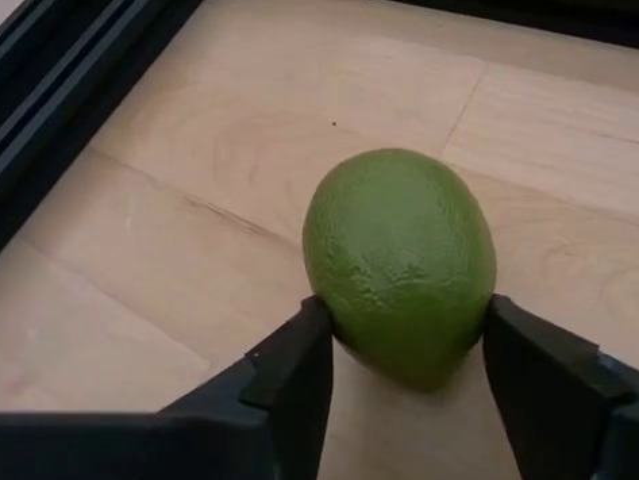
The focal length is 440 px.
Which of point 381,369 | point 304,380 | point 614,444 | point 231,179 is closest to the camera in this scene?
point 614,444

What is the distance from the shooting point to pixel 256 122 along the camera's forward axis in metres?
0.177

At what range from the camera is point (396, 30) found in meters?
0.175

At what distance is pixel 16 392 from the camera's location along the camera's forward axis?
0.523ft

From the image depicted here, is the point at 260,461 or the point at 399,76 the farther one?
the point at 399,76

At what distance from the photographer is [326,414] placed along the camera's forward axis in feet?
0.303

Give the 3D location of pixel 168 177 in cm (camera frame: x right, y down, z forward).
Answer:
(-5.9, -2.5, 18.0)

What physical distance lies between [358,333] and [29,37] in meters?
0.222

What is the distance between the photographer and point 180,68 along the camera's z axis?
8.09 inches

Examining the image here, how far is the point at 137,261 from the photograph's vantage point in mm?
167

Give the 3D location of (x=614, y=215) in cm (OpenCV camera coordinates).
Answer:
(8.6, -0.7, 11.9)

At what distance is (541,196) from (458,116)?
41 mm

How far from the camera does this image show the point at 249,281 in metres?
0.148

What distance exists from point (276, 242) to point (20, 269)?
0.355 feet

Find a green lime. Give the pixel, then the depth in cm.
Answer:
[397, 261], 9.3 cm

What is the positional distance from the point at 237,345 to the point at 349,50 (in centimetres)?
12.2

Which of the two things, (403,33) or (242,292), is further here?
(403,33)

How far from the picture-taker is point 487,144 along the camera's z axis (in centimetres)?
14.1
